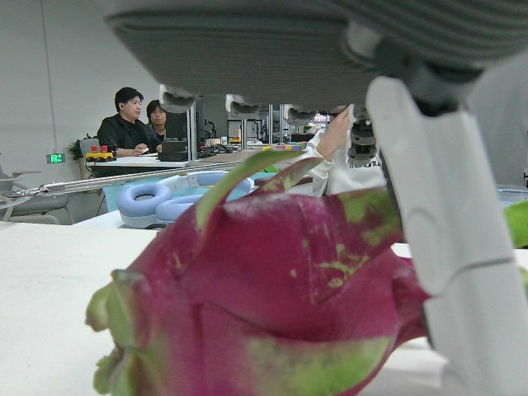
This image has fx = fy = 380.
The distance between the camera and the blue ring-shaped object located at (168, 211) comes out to 49.7 centimetres.
